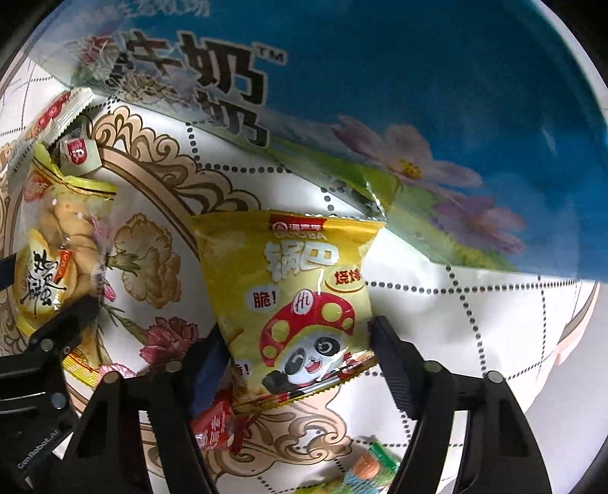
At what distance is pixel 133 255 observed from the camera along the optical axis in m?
0.104

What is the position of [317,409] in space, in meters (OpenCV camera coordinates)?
(0.008, 0.090, 0.116)

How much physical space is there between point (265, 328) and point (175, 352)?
0.214 ft

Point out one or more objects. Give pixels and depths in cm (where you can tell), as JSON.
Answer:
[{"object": "small red packet", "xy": [216, 426]}, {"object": "yellow panda-and-mushroom crisp packet", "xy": [296, 288], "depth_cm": 9.1}]

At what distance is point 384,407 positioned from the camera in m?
0.103

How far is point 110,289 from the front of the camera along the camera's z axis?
0.333ft

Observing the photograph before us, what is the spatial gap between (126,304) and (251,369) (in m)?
0.083

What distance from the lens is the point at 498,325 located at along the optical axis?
0.082m

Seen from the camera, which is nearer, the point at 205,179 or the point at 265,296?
the point at 265,296

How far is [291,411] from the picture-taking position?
11.7cm

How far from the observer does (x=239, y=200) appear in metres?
0.111

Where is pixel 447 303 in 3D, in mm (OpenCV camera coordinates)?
(67, 22, 94)

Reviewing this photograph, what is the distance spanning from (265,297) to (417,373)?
2.46 inches

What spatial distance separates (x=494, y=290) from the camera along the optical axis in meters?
0.084

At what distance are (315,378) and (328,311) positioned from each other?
32 millimetres

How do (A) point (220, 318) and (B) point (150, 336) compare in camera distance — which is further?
(B) point (150, 336)

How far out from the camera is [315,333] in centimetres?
9.3
